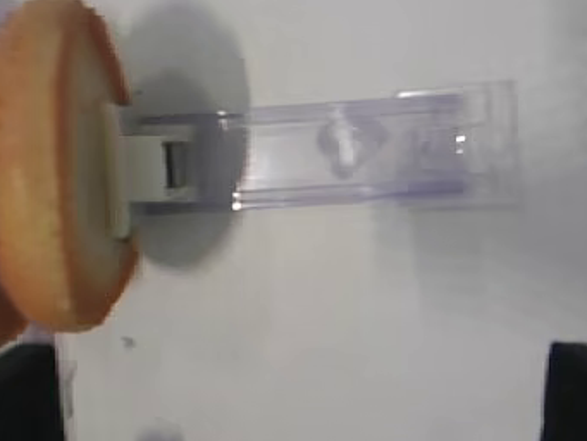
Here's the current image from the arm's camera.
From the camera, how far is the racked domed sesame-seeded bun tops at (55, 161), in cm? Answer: Its depth is about 19.6 cm.
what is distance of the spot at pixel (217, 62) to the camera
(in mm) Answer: Roughly 279 mm.
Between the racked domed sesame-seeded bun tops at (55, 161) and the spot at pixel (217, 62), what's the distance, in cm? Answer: I get 9.7 cm.
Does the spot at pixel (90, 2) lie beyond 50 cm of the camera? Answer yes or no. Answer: No
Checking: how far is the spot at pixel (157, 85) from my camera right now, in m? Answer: Estimated at 0.284 m.
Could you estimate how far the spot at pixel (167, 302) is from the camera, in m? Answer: Roughly 0.293 m from the viewpoint.
